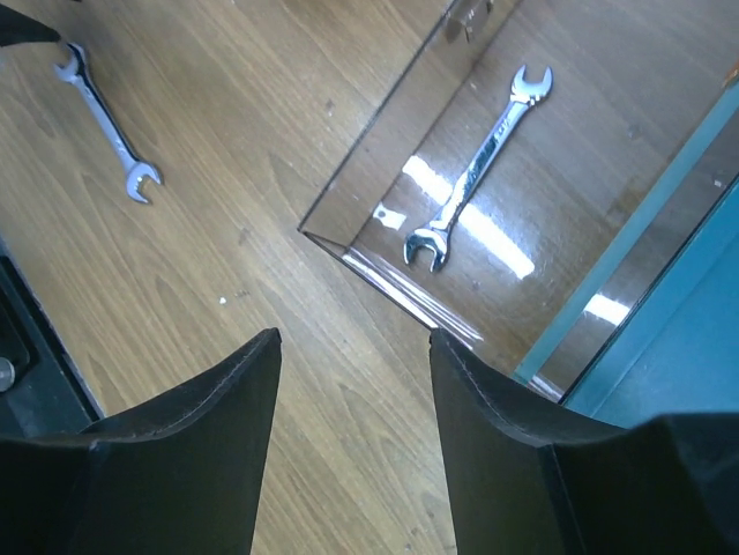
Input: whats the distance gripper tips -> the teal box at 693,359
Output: 98 millimeters.
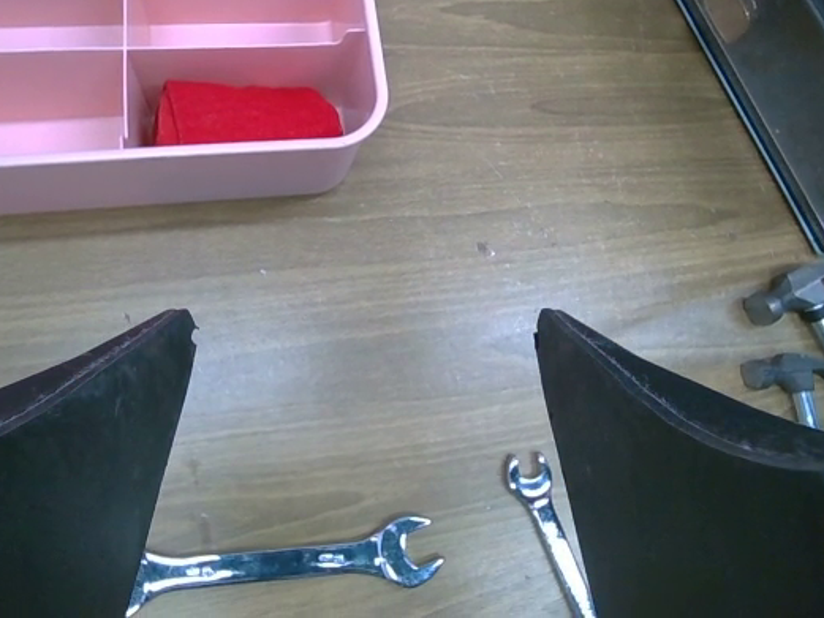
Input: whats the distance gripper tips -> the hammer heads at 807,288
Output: 347 millimeters.
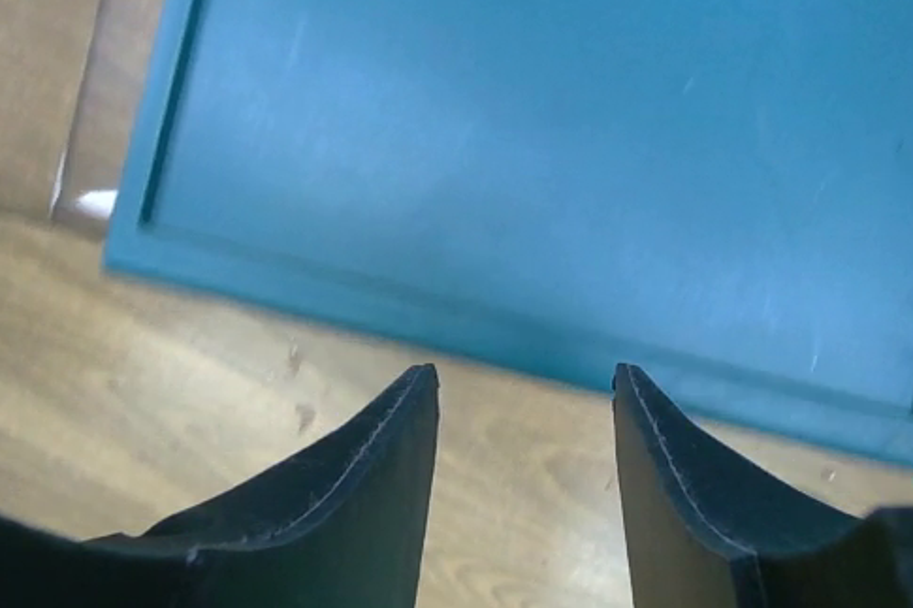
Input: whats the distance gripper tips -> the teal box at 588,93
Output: 91 millimeters.
